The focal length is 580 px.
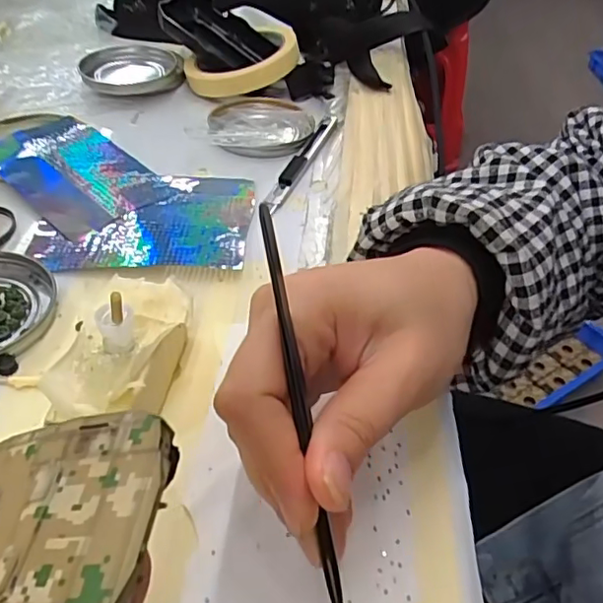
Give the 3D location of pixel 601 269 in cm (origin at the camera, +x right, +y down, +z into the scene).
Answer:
(16.6, -1.8, 32.0)

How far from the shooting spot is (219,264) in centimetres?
31.5

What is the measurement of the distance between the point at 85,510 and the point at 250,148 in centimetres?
33.4

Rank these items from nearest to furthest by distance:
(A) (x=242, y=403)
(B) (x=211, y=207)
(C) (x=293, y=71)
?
1. (A) (x=242, y=403)
2. (B) (x=211, y=207)
3. (C) (x=293, y=71)

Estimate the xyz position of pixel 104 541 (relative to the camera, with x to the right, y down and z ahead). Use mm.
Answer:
(-35, 42, 103)

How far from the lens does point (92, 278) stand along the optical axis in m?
0.306

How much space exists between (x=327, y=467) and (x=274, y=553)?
0.068m

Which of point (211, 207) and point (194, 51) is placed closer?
point (211, 207)

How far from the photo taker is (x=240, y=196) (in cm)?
37.6

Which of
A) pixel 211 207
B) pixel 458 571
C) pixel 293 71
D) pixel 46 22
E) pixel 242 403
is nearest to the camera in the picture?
pixel 242 403

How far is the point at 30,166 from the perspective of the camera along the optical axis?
372mm

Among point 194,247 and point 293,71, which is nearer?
point 194,247

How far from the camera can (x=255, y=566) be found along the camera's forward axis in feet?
0.668

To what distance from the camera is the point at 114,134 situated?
1.458 ft

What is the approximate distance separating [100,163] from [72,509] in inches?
12.33

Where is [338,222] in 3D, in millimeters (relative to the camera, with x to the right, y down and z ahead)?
(23, -49, 354)

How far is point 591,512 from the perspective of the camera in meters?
0.295

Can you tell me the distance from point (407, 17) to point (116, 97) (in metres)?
0.262

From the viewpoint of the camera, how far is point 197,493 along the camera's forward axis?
0.222 m

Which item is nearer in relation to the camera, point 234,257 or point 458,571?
point 458,571

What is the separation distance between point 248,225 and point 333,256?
56mm

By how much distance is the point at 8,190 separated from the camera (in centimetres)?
35.6

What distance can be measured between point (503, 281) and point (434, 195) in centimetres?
4.8
